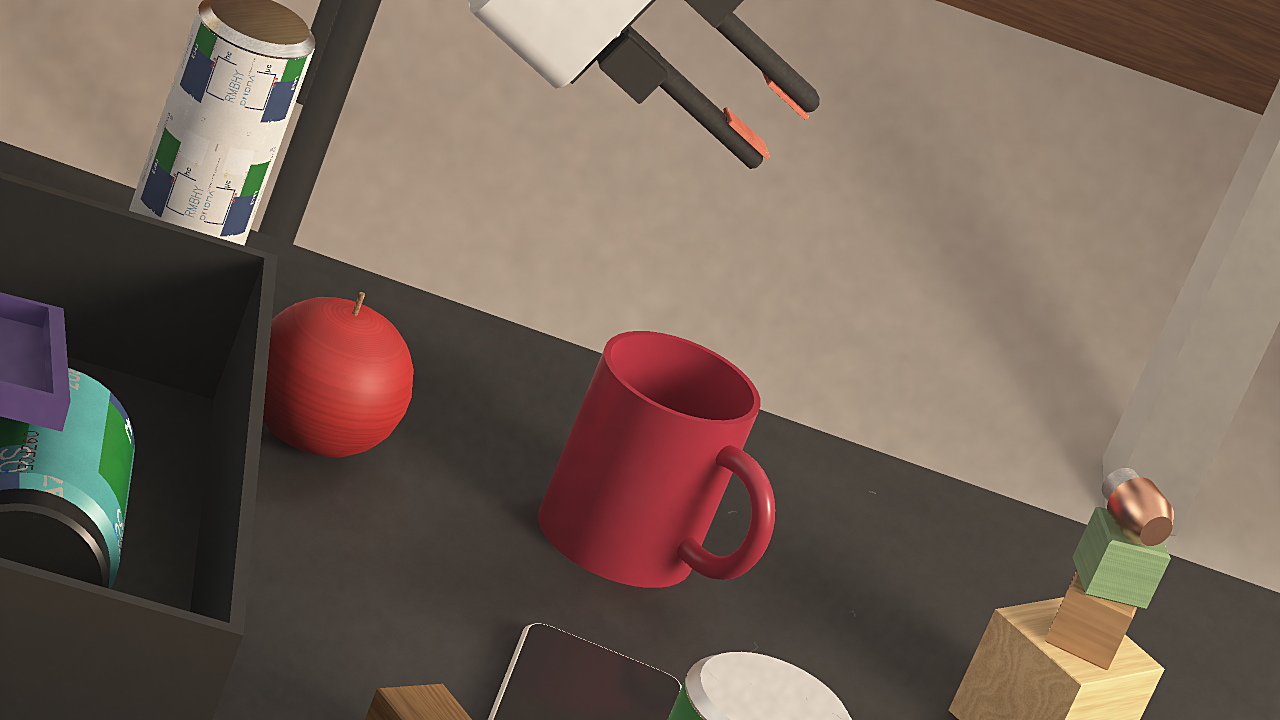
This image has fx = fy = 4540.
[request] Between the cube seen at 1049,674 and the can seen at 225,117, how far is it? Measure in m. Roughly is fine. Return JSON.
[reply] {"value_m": 0.4}
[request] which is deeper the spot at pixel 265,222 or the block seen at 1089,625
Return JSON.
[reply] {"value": "spot at pixel 265,222"}
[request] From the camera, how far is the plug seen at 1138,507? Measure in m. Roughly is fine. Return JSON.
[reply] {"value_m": 1.9}
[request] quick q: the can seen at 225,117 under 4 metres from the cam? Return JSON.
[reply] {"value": true}
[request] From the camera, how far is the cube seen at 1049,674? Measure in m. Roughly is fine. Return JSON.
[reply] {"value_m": 1.9}
